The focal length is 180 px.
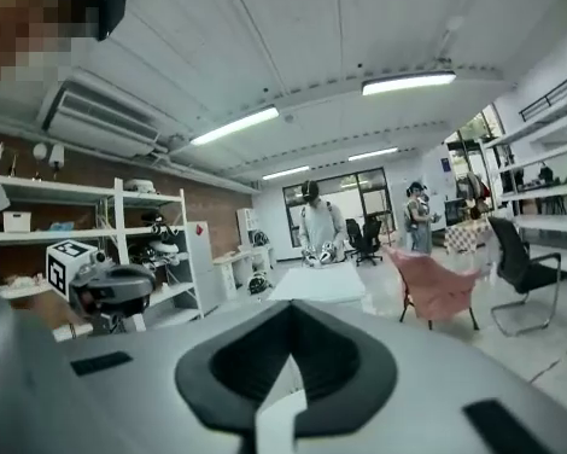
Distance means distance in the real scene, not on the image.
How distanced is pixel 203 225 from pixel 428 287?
3025 mm

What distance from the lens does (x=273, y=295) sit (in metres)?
1.203

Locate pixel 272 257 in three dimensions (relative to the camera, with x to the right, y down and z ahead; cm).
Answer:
(-34.8, 93.2, 547.5)

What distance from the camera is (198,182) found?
12.357ft

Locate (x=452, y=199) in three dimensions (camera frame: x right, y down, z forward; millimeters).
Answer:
(5071, -715, 4166)

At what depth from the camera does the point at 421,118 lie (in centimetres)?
274.4

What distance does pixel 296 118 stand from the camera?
2.599m

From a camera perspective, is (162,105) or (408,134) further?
(408,134)

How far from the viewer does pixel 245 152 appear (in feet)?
11.732

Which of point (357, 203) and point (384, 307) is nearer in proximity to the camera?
point (384, 307)

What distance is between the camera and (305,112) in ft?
8.055

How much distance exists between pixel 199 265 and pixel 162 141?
81.92 inches

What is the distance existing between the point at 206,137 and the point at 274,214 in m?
3.517

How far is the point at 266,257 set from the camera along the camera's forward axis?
498.7cm

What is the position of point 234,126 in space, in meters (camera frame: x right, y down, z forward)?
(-0.588, -1.178, 1.923)

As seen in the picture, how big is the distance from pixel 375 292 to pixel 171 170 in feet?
12.613

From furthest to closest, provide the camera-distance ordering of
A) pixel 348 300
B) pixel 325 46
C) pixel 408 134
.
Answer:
pixel 408 134, pixel 325 46, pixel 348 300

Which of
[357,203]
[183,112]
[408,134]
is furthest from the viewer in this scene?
[357,203]

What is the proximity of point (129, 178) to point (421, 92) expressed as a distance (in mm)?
4667

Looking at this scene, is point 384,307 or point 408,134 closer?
point 384,307

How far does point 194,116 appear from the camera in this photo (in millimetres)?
2083

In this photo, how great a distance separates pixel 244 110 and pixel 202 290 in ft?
8.876

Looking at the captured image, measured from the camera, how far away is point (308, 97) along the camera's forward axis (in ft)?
6.206
